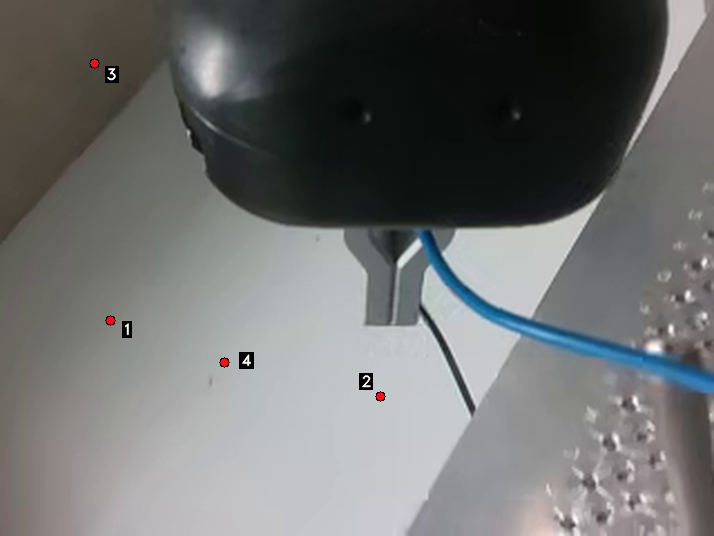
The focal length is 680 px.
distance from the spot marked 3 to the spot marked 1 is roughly 0.97 metres
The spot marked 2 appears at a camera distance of 1.18 metres.
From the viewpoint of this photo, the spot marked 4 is 1.39 metres away.
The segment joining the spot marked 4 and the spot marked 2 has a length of 0.38 metres.
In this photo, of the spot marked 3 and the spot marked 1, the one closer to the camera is the spot marked 1.
